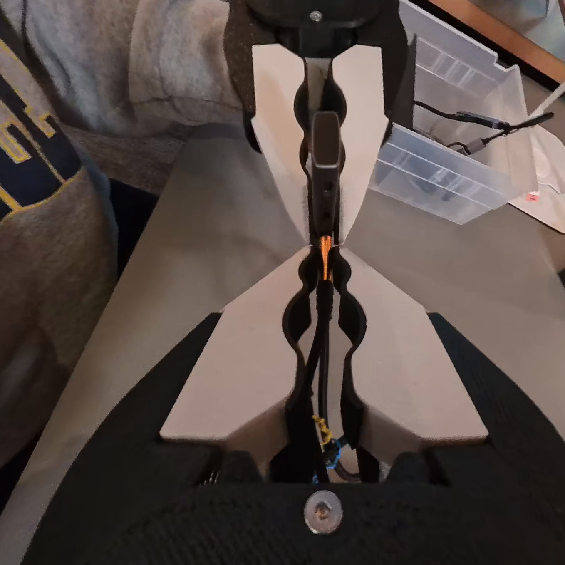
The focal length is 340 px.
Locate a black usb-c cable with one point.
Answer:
(321, 316)

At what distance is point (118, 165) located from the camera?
1.109 m

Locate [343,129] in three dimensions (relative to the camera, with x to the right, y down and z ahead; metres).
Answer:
(0.030, -0.071, 0.152)

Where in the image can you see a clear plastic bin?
(446, 174)

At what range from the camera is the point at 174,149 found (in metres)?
1.183

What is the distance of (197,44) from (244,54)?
12.0 cm

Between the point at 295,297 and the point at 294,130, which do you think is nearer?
the point at 295,297

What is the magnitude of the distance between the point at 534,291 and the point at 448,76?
1.042 feet

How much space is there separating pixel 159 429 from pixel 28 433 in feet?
1.191

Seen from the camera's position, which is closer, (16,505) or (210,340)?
(210,340)

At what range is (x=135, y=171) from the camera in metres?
1.117

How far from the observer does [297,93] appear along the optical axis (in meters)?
0.158

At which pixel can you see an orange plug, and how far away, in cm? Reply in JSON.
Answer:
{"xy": [325, 258], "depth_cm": 13.7}

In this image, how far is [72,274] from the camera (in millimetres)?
331

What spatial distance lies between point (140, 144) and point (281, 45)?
113.5cm

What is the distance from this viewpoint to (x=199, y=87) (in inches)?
10.70

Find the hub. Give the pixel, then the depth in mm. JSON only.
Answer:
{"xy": [325, 157], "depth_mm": 102}

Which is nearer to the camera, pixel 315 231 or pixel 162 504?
pixel 162 504

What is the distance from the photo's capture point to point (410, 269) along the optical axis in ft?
1.205

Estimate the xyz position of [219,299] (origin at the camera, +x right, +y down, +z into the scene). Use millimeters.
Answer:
(-51, 15, 304)

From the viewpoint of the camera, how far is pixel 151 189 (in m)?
1.111
